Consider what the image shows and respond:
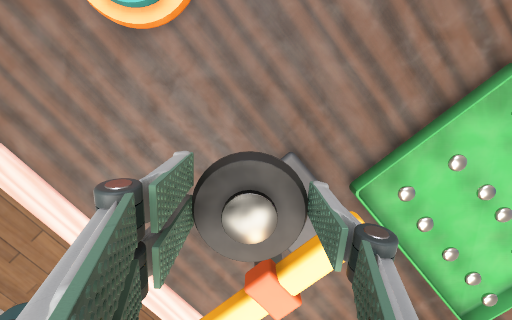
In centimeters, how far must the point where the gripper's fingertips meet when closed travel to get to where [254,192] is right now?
0.9

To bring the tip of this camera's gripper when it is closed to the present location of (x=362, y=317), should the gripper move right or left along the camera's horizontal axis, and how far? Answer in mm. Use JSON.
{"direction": "right", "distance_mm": 46}

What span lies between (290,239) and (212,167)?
0.263 ft

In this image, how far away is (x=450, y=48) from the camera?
0.367 metres

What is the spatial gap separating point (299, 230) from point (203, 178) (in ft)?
0.267

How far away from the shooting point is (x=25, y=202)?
0.427 metres

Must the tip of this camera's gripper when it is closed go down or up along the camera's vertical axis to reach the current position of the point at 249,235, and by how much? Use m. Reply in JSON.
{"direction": "down", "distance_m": 0.022}

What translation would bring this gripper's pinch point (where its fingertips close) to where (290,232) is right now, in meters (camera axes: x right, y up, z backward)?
(0.030, -0.023, -0.015)

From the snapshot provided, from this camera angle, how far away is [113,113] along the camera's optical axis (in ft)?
1.288

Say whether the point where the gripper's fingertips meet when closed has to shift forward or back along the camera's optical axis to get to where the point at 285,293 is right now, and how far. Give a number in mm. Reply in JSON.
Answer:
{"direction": "forward", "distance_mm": 104}

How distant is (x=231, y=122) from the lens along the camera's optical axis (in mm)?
396

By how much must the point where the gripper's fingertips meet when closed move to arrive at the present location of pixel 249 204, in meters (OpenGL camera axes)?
(-0.001, 0.001, 0.001)

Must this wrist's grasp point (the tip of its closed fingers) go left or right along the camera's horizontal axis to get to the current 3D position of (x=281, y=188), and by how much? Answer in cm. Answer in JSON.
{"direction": "right", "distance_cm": 2.2}

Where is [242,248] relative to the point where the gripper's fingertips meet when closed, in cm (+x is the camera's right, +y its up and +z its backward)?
(-0.6, -3.6, -1.8)

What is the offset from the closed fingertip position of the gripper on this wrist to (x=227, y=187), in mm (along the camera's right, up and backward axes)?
(-16, 12, -4)

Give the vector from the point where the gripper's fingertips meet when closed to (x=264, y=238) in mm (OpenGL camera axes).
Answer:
(10, -25, -8)

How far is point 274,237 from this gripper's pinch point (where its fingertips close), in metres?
0.035

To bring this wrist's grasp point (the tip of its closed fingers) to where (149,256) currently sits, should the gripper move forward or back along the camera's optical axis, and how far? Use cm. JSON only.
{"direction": "back", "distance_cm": 3.4}

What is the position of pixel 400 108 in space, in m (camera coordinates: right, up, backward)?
(0.225, 0.080, -0.390)

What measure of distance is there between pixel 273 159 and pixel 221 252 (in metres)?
0.083
